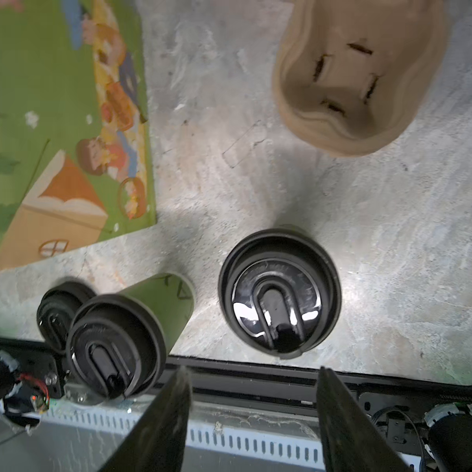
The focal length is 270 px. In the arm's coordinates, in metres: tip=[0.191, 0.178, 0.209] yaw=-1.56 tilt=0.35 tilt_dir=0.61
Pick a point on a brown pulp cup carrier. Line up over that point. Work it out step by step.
Brown pulp cup carrier: at (354, 82)
Going straight down, the gripper lands at: (275, 291)
Error right in the image: about 0.054 m
Error up in the image: about 0.144 m
Image right, in the arm's axes = (cos(yaw), sin(yaw)) = (cos(-1.56), sin(-1.56)) = (0.011, -1.000)
Image up, in the arm's axes = (-sin(yaw), cos(yaw)) = (1.000, 0.011)
Move = error right * image right + error up * image up = 0.054 * (0.011, -1.000) + 0.144 * (1.000, 0.011) = (0.145, -0.052) m
Target = tip + move = (0.191, 0.178) + (0.145, -0.052) = (0.336, 0.126) m
Distance to move = sqrt(0.145^2 + (-0.052)^2) = 0.154 m
Lined up to begin with (within 0.02 m)? 0.154 >= 0.02, so no
